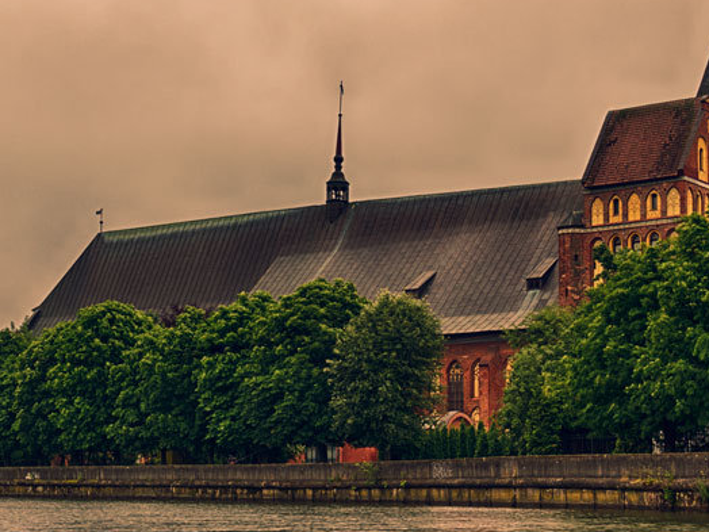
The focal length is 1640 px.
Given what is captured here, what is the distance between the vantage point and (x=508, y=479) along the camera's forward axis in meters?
65.0

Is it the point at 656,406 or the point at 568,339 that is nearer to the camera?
the point at 656,406

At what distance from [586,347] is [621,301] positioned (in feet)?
7.95

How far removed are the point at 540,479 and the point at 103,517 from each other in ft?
55.3

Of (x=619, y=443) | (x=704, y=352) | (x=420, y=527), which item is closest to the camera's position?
(x=420, y=527)

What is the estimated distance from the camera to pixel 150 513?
6214 centimetres

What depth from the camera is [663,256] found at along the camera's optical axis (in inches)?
2614

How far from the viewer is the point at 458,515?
56628 mm

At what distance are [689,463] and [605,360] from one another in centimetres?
1179

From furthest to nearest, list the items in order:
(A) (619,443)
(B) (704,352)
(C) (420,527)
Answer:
(A) (619,443) → (B) (704,352) → (C) (420,527)

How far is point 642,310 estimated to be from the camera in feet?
216

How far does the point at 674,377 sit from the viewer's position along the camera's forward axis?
60.8m

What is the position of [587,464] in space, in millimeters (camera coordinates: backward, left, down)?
(-60990, -8601, 7331)

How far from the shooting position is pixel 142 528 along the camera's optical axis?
49174 mm

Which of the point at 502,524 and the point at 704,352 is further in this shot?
the point at 704,352

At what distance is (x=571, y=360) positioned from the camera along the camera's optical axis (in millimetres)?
69516

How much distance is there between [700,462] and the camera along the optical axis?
55.3m

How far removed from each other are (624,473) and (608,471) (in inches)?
41.4

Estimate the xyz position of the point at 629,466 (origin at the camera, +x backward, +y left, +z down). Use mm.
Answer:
(-58451, -9718, 7069)

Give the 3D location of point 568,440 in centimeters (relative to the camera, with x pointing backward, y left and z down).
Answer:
(-7560, -980, 798)

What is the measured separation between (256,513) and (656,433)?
18060 mm

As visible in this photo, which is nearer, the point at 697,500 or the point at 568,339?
the point at 697,500

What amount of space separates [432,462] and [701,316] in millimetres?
13816
